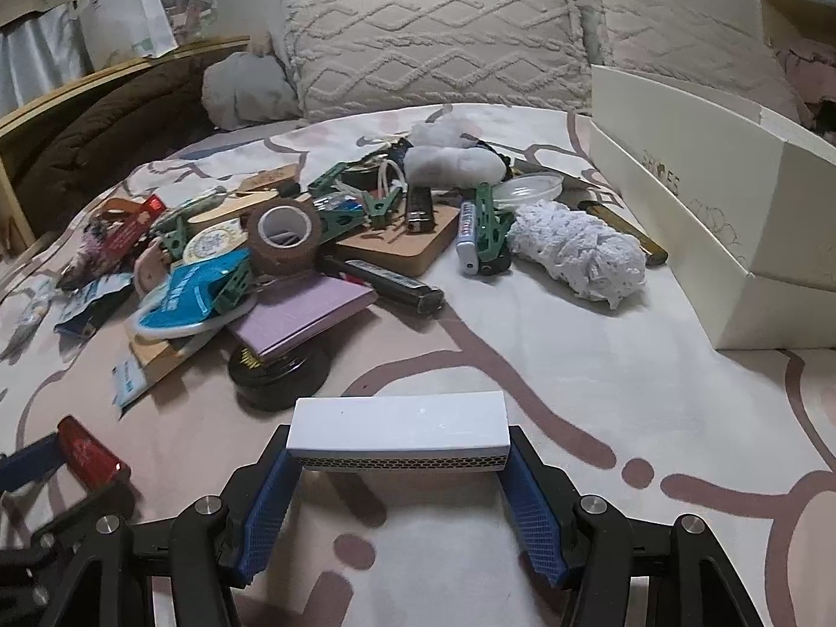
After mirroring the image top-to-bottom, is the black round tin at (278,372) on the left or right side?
left

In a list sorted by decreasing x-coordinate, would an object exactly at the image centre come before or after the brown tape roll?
before

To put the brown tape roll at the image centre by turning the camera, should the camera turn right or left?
left

